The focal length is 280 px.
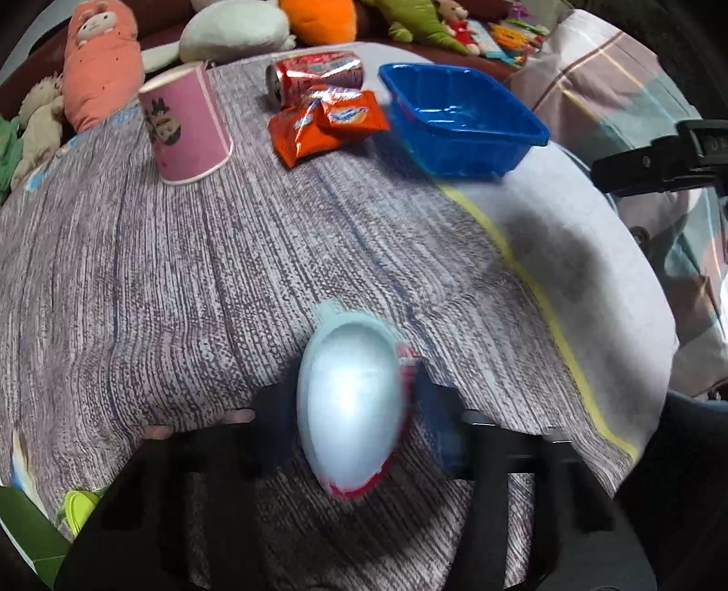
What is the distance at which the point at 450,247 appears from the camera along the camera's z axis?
0.164 meters

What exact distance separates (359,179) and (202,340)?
0.146 metres

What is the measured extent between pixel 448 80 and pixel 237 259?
0.272 m

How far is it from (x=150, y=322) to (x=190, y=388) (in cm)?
5.3

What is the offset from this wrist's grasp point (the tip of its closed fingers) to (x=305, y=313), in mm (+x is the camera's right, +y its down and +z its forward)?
(-24, -26, 4)

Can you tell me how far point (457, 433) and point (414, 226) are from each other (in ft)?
0.428

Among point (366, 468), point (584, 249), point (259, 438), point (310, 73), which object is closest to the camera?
point (259, 438)

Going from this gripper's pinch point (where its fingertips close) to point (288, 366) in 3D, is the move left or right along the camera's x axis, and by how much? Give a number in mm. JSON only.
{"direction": "left", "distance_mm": 30}

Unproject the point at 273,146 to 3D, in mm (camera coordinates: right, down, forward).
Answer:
(-68, -123, 199)

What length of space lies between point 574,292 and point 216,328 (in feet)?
0.754

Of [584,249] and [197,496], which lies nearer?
[197,496]

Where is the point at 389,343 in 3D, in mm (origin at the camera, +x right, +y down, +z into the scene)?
(13, 19, 111)

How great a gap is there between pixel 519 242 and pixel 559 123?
548 millimetres

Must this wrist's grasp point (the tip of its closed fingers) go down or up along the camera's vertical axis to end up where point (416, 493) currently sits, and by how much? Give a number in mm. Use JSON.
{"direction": "down", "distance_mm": 49}

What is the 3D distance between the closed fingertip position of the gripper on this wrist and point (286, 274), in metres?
0.062

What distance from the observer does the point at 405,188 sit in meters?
0.188

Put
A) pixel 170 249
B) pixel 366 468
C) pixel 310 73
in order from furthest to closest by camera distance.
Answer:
pixel 310 73 → pixel 170 249 → pixel 366 468

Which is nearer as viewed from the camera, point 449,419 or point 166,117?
point 449,419

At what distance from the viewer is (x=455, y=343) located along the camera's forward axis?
5.25 inches

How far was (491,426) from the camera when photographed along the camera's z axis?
0.070 m

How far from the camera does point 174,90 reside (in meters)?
0.115

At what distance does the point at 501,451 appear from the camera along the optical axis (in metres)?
0.059

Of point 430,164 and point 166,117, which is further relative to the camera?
point 430,164

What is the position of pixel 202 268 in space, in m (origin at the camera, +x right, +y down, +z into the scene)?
(-0.089, -0.016, 0.145)

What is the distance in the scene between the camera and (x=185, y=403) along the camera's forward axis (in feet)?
0.340

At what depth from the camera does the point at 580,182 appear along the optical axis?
237mm

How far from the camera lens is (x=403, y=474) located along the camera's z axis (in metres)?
0.100
